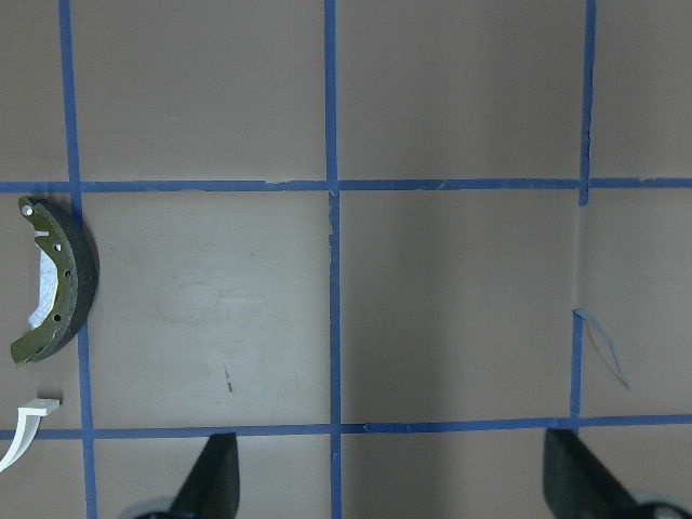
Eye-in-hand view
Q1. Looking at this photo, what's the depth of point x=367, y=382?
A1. 19.9 inches.

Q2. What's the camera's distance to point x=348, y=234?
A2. 18.9 inches.

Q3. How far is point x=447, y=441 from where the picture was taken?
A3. 20.4 inches.

